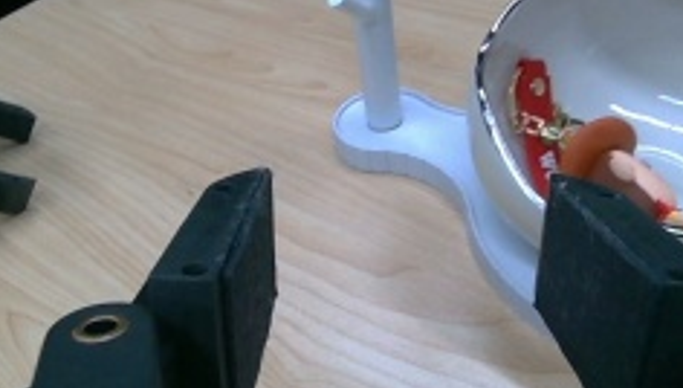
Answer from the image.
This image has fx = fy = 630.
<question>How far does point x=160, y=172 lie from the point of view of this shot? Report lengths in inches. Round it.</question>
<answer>~15 in</answer>
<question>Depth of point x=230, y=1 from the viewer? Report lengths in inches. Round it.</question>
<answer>~20 in</answer>
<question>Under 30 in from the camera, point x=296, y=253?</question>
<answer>yes</answer>
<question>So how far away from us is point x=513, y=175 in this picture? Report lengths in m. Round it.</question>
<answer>~0.22 m</answer>
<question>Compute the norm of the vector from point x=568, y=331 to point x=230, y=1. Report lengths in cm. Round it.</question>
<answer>~47 cm</answer>
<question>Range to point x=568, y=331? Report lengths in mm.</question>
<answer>~94 mm</answer>
